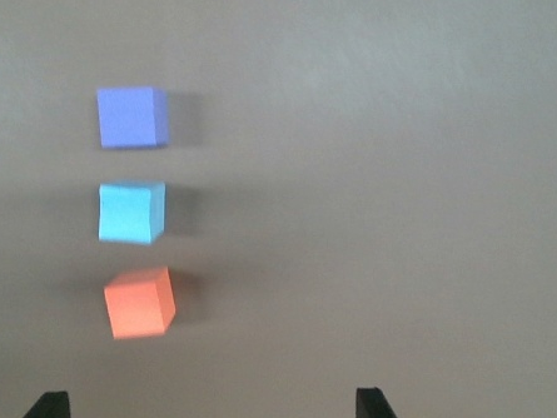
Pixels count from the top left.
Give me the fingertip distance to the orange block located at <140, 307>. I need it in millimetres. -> Around 410 millimetres.
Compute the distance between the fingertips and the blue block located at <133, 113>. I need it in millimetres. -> Around 398 millimetres.
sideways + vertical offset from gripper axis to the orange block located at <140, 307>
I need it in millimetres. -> Left: 106 millimetres, down: 84 millimetres.
